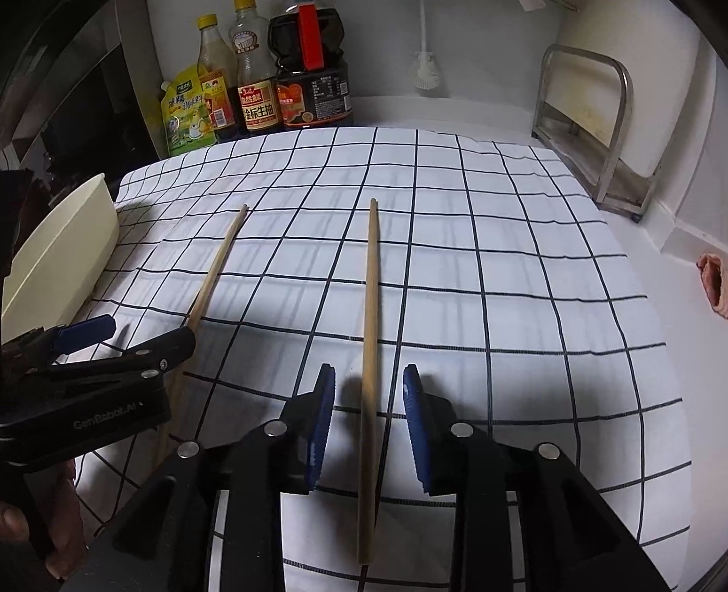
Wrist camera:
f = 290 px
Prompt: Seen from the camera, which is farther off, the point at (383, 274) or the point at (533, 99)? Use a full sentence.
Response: From the camera's viewpoint, the farther of the point at (383, 274) and the point at (533, 99) is the point at (533, 99).

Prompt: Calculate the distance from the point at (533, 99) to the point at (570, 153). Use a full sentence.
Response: A string stretched from the point at (533, 99) to the point at (570, 153) would measure 5.5 inches.

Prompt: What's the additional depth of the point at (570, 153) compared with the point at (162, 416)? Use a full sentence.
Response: Behind the point at (162, 416), at a greater camera distance, sits the point at (570, 153), by 7.1 inches.

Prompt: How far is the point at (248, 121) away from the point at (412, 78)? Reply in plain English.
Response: Straight-line distance, the point at (248, 121) to the point at (412, 78): 10.0 inches.

